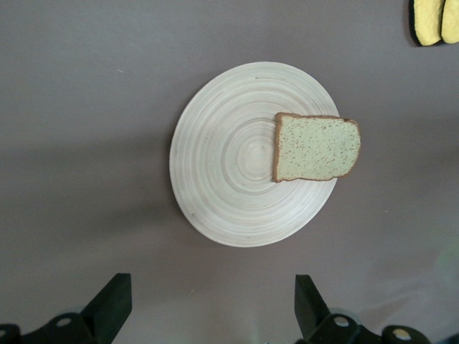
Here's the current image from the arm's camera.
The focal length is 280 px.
how far away is the bread near 316,147 from the camera in this shot
Use m. 0.457
Could you tell me how far to the left or right the plate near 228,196 is from the fingers in m? right: 0.004
how much do we translate the arm in the plane normal to the approach direction to target the bread near 316,147
Use m. right: 0.149 / up: 0.082
